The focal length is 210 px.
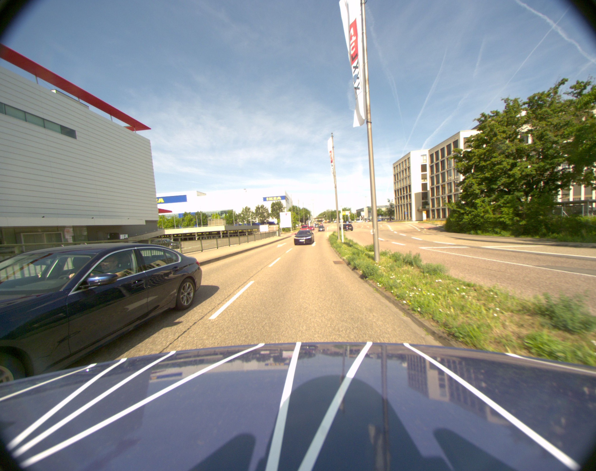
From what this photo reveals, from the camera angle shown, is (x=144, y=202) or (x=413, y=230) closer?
(x=413, y=230)

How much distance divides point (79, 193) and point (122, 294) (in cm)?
5182

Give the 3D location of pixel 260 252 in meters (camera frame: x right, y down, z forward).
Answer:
(-3.17, 1.23, 17.10)

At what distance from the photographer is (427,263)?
336 inches

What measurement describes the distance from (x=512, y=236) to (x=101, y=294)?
27831mm

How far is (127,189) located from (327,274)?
57756 mm

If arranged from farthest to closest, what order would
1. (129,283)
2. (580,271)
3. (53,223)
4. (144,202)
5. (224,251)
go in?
(144,202) → (53,223) → (224,251) → (580,271) → (129,283)

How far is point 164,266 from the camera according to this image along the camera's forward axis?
448 centimetres

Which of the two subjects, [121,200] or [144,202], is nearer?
[121,200]

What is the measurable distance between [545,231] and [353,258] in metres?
20.4

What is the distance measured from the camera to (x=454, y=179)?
5732cm

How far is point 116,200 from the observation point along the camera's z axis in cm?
4499

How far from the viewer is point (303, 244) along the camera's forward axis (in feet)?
76.2

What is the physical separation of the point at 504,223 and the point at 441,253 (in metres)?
15.9

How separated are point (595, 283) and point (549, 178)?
1113 inches

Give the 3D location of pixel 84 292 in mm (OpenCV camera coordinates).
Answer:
(-2597, 667, 2537)

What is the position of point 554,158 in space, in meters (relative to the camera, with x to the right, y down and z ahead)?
(24.57, -7.59, 20.12)

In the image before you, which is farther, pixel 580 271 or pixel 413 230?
pixel 413 230

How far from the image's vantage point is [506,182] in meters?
20.2

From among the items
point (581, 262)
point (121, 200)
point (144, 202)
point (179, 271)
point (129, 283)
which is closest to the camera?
point (129, 283)

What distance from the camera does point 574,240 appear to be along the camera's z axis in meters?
13.8

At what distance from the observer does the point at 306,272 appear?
8.67 metres

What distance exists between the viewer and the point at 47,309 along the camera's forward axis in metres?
2.22
